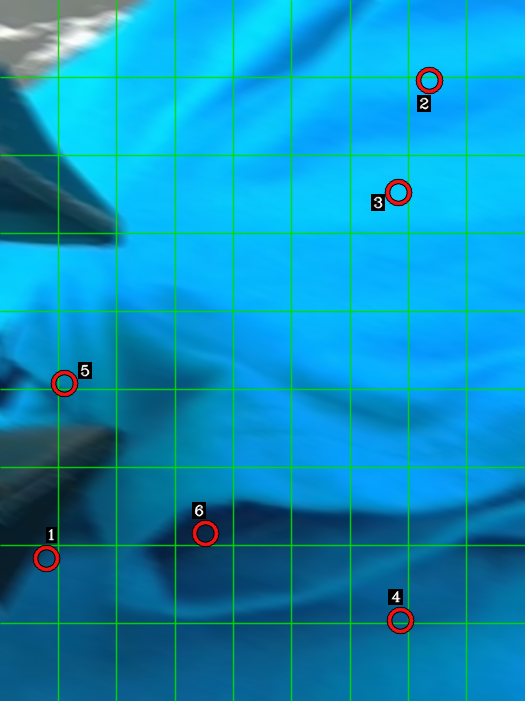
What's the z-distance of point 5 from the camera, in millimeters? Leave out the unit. 156
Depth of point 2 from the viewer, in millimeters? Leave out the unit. 187
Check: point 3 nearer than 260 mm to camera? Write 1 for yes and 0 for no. 1
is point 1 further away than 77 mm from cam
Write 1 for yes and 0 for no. 1
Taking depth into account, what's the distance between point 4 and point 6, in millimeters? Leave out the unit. 33
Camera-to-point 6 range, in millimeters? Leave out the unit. 129
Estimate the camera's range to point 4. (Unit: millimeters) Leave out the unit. 115
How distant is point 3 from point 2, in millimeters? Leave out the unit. 37
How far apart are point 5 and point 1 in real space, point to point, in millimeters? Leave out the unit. 37
